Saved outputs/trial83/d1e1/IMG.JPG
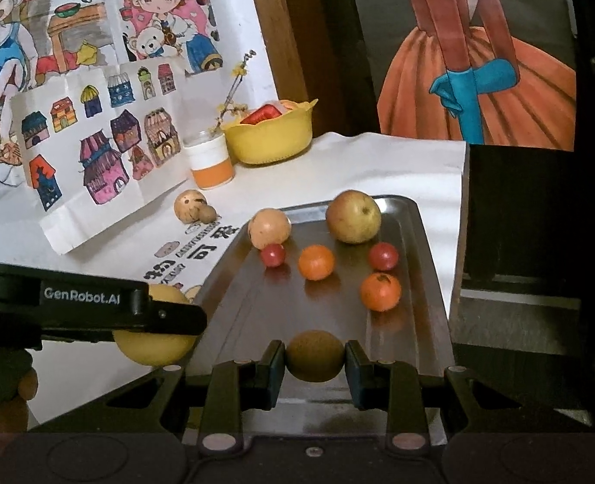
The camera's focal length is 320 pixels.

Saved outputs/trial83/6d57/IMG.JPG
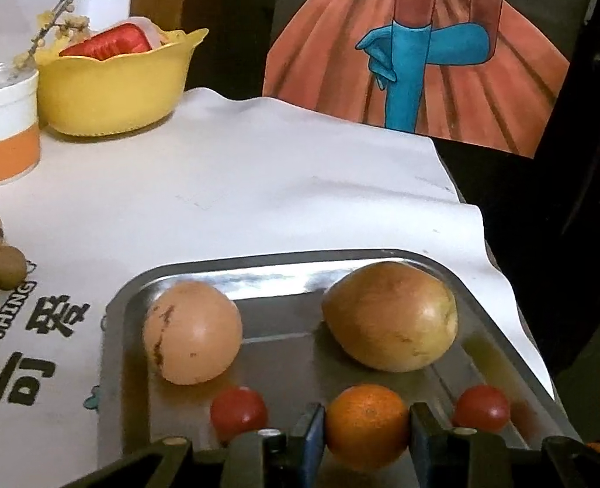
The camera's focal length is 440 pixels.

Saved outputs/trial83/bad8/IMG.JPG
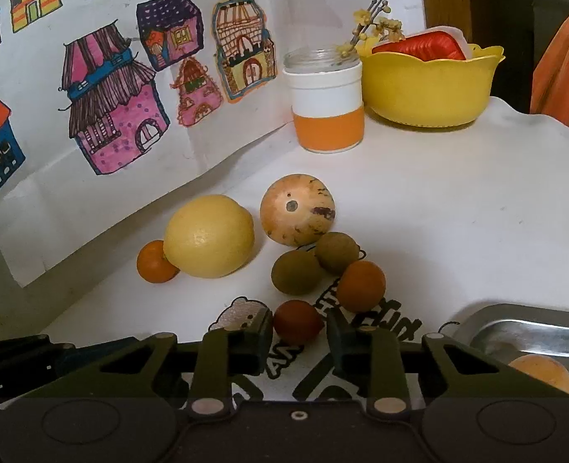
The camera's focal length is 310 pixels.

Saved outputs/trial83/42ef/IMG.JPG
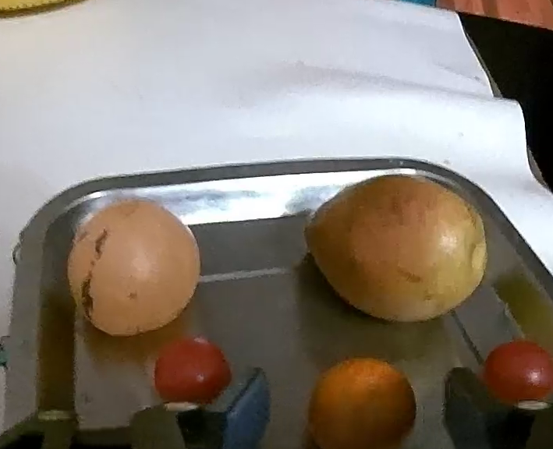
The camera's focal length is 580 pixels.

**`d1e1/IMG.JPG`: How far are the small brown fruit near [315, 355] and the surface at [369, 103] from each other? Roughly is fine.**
91 cm

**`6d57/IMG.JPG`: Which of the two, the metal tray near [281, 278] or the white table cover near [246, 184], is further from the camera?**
The white table cover is deeper.

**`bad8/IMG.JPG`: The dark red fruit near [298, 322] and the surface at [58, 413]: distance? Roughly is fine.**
Looks like 13 cm.

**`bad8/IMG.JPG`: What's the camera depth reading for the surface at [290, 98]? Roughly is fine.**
Approximately 32 cm.

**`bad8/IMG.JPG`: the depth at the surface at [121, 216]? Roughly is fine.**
About 23 cm from the camera.

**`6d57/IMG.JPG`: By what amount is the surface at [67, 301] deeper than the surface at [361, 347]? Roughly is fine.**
Close to 4 cm.

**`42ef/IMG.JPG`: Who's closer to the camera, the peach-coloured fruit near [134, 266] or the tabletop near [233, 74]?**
The peach-coloured fruit is nearer.

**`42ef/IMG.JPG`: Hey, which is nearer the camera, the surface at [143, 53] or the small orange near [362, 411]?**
The small orange near [362, 411], it seems.

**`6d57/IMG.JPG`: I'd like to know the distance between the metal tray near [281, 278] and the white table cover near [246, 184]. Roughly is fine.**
Best guess: 14 cm.

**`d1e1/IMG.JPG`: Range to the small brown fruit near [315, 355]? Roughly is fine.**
Close to 13 cm.

